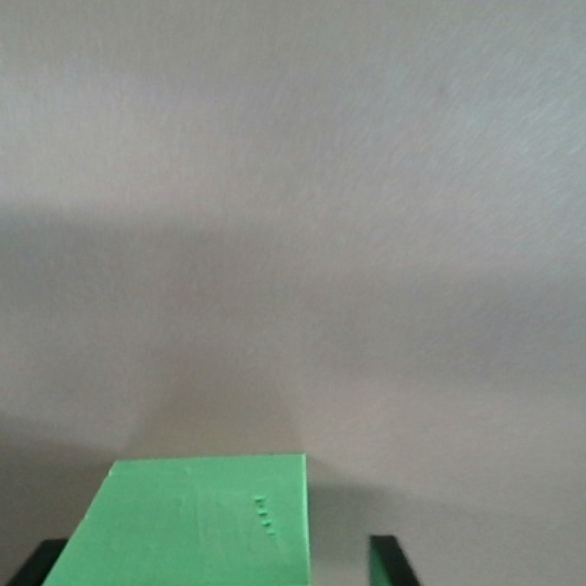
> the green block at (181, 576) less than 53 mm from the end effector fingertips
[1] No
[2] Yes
2
